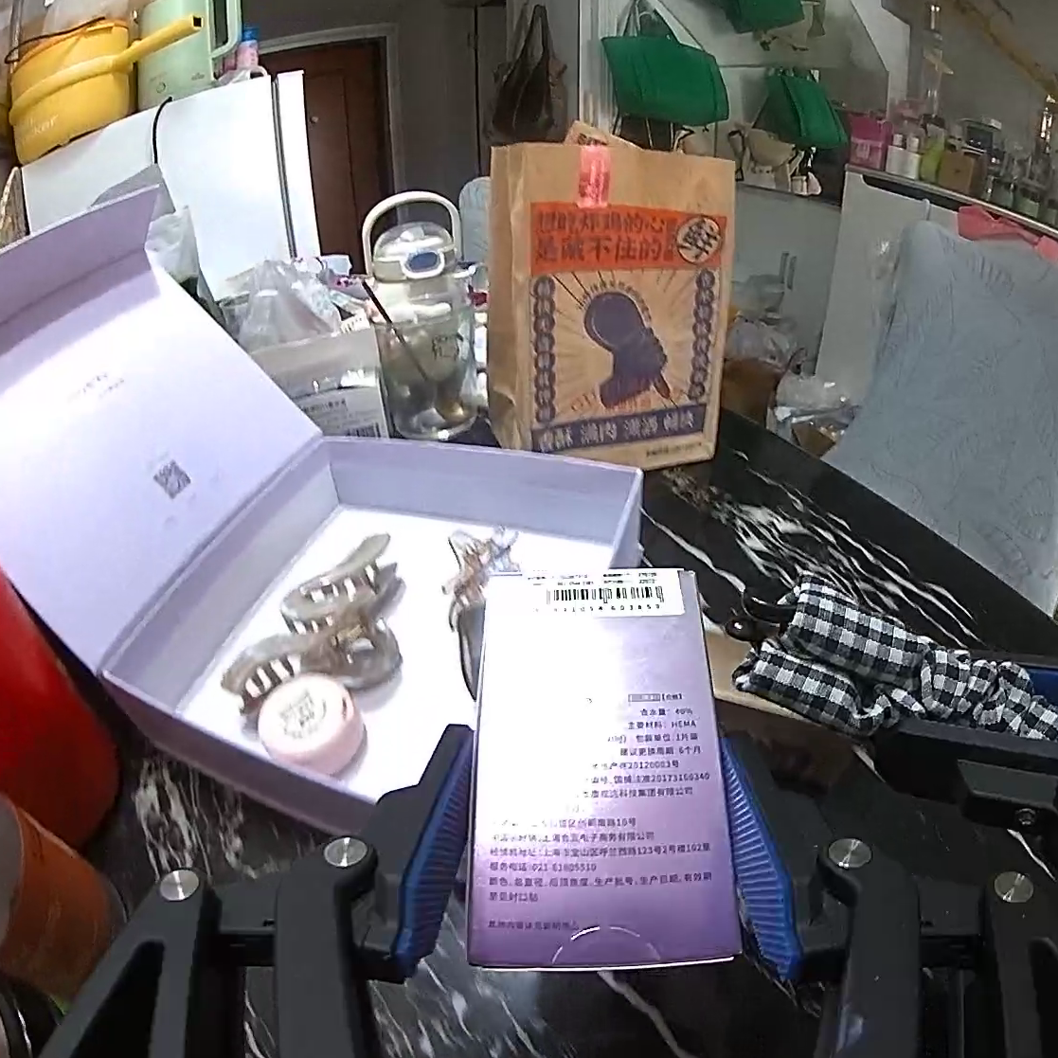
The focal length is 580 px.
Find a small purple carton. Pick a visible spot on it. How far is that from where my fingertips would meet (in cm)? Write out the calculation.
Where the fingertips would meet: at (590, 741), depth ≈ 13.1 cm
Small purple carton: at (601, 840), depth ≈ 10.1 cm
Ahead = object depth - fingertip depth = 10.1 - 13.1 = -3.0 cm
Right of the fingertips ≈ 0.2 cm
Down from the fingertips ≈ 1.1 cm
Straight-line distance = sqrt(ahead^2 + right^2 + down^2) = sqrt((-3.0)^2 + 0.2^2 + 1.1^2) = 3.2 cm
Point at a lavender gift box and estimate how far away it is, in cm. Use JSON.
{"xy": [149, 490], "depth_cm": 25.2}
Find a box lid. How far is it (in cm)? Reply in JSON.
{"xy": [128, 425], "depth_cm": 24.9}
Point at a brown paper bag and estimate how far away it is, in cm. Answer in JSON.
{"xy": [612, 245], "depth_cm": 31.0}
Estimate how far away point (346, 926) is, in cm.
6.3
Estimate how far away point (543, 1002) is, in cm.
17.5
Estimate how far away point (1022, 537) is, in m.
0.695
